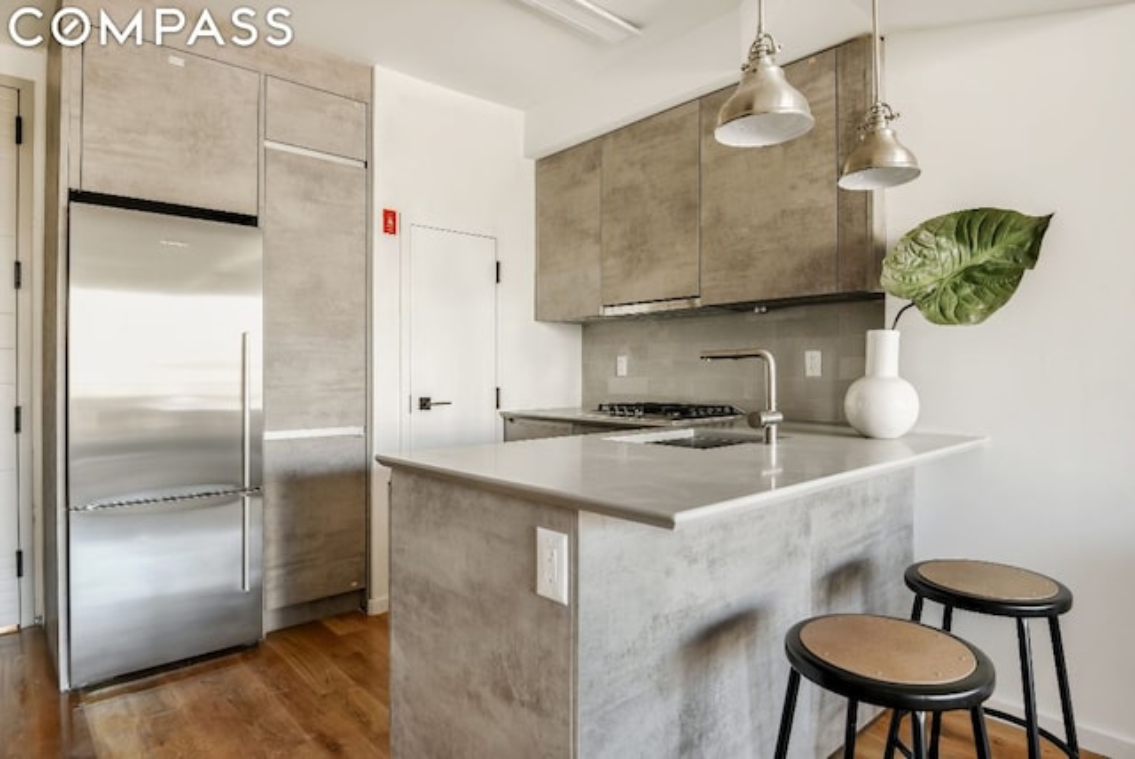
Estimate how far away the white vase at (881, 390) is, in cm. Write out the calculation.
Edges: (882, 328), (881, 439)
Actual size ≈ 37.4 cm
Size in pixels = √((882 − 881)² + (439 − 328)²) = 111 px
Focal length ≈ 660 px
Depth = focal length × actual size ÷ size in pixels = 660 × 37.4 ÷ 111 = 222.4 cm
